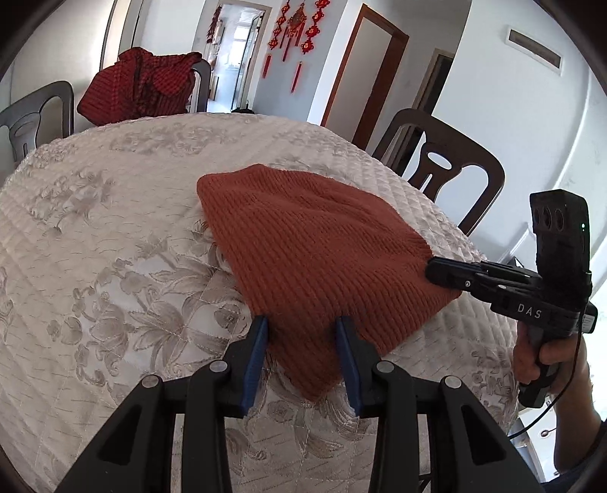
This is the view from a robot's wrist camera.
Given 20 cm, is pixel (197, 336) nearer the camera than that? Yes
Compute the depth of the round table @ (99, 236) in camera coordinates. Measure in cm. 14.5 cm
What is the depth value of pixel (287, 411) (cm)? 10.5 cm
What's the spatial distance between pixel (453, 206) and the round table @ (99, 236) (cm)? 148.2 cm
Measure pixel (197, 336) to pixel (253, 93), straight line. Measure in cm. 361.8 cm
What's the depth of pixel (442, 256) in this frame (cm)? 26.1 cm
